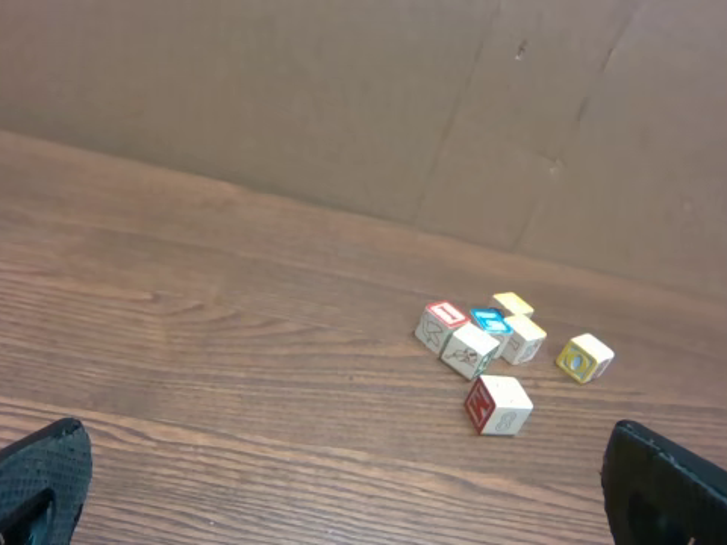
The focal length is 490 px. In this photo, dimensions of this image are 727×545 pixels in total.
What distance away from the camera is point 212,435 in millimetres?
284

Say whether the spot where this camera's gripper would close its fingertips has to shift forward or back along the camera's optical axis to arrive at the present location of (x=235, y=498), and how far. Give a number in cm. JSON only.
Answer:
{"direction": "forward", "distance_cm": 16.1}

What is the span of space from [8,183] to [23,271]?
0.153 metres

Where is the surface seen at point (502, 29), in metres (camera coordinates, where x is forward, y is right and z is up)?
(0.530, 0.147, 0.259)

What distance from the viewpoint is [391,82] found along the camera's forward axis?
55.2cm

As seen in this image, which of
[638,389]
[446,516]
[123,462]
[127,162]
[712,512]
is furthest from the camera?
[127,162]

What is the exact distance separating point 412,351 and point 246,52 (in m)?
0.368

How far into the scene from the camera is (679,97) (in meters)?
0.580

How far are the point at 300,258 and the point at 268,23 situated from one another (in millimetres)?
254

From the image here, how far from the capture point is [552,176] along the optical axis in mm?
621

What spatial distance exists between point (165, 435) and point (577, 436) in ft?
0.974

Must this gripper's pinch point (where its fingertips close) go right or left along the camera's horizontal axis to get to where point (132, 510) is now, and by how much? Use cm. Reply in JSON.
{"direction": "left", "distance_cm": 10.8}

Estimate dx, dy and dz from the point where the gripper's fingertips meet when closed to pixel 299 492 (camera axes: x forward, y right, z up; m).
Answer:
(0.175, -0.030, -0.088)

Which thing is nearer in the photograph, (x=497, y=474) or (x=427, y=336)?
(x=497, y=474)

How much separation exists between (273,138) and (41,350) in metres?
0.360

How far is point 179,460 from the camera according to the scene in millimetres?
264

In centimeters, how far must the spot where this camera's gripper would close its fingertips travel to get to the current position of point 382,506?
20.9

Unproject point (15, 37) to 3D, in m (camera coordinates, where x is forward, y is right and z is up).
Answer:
(0.510, -0.376, 0.255)

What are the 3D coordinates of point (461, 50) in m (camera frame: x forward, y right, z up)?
(0.539, 0.106, 0.241)

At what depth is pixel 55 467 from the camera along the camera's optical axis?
0.267 ft

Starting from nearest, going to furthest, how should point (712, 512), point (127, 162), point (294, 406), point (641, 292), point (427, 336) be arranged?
point (712, 512) → point (294, 406) → point (427, 336) → point (127, 162) → point (641, 292)

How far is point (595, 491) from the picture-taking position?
0.092 meters

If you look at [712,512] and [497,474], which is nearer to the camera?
[712,512]

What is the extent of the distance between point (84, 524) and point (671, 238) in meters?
0.728

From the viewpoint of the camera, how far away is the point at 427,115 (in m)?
0.573

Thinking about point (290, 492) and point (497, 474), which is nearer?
point (290, 492)

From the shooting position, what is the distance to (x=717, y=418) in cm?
45.7
